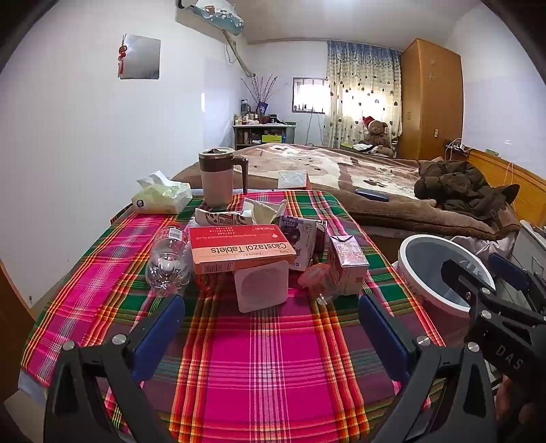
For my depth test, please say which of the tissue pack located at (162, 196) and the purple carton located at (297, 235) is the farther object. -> the tissue pack
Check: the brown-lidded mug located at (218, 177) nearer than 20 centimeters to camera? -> no
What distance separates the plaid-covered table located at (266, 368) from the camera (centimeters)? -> 17 centimeters
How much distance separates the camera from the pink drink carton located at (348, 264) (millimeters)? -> 233 millimeters
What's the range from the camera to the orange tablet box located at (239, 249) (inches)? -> 8 inches
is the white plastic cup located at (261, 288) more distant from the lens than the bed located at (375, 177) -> no
